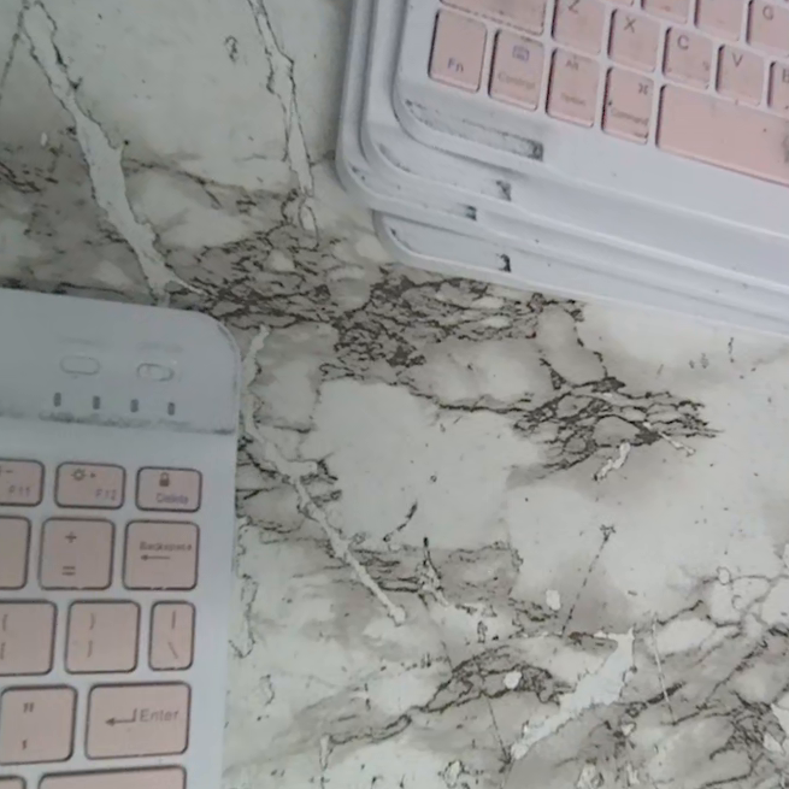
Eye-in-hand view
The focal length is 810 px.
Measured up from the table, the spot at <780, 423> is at 0.0 in.
